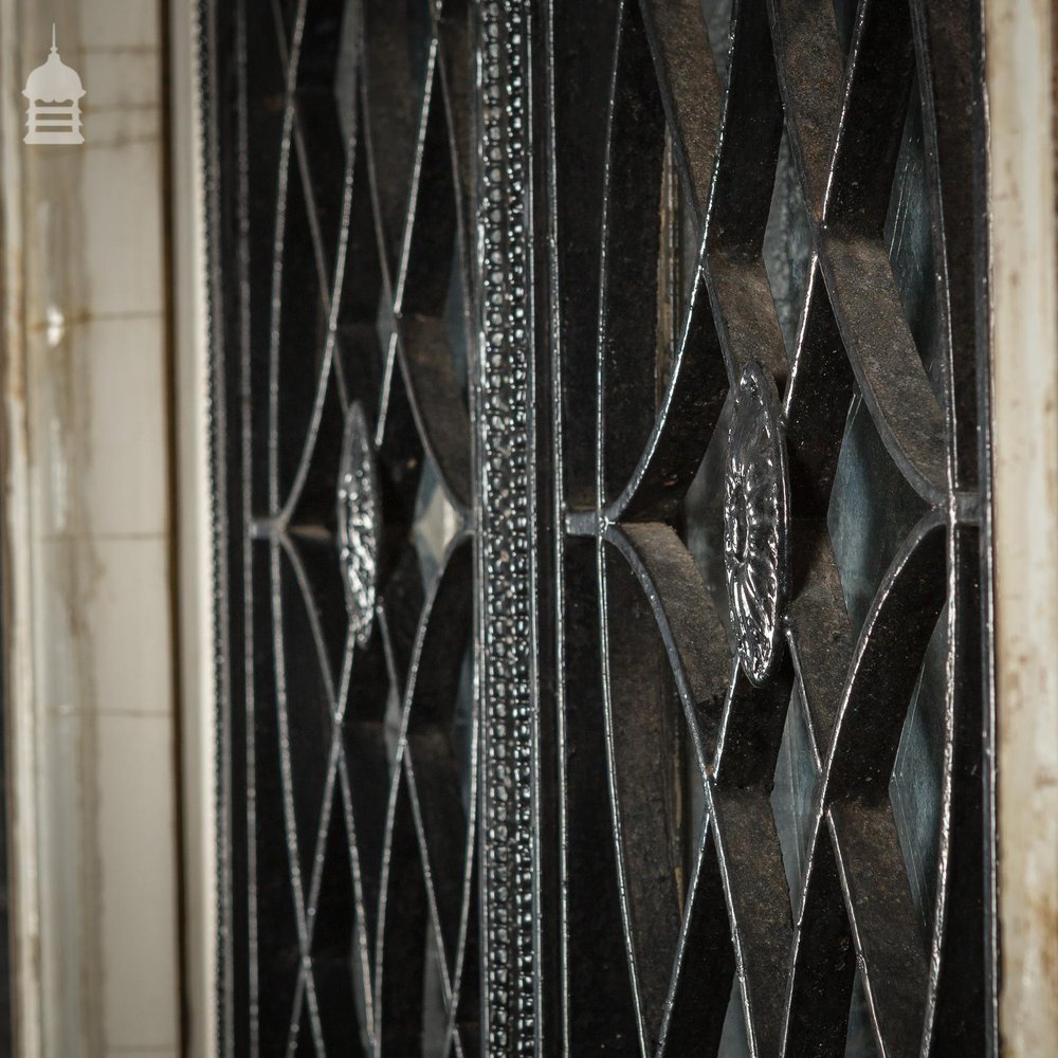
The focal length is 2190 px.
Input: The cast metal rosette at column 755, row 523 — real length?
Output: 100 mm
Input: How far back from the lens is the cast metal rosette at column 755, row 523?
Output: 681 mm
